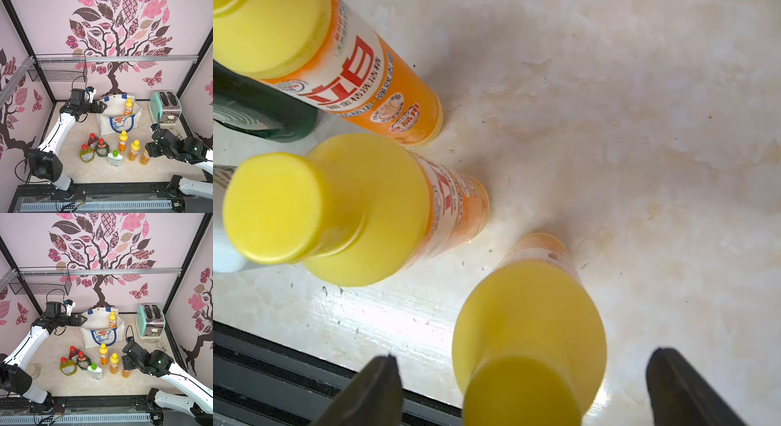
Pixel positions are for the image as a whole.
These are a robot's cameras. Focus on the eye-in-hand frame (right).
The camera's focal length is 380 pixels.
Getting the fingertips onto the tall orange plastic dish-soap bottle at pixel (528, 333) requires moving 0.001 m to the right, 0.000 m up and 0.012 m forward.
